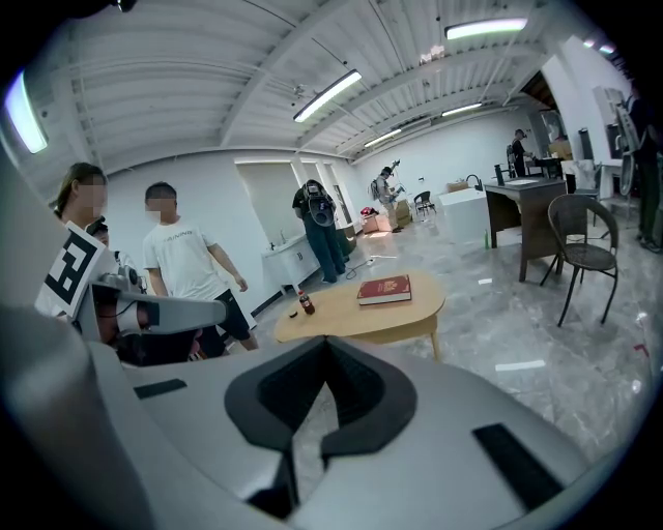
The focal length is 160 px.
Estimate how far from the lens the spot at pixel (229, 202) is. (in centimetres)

214.8 centimetres

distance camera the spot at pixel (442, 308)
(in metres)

1.070 metres

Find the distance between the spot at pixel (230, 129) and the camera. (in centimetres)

160.3 centimetres

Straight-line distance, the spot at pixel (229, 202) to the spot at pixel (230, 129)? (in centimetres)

109.5 centimetres

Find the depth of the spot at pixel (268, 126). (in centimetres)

224.2 centimetres

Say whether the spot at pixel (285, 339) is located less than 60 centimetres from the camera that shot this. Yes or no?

No

